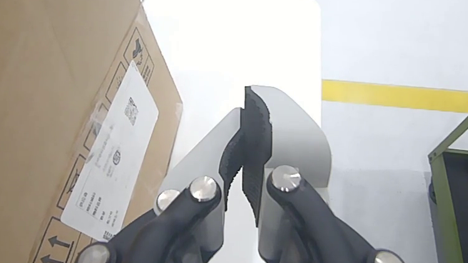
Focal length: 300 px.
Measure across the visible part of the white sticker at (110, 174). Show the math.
Actual size ≈ 12.7 cm
Edges: (85, 234), (148, 90)
Size in the image = sqrt((148 - 85)^2 + (234 - 90)^2) = 157 px
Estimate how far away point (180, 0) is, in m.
0.500
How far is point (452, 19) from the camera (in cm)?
131.1
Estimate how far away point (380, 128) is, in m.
1.037
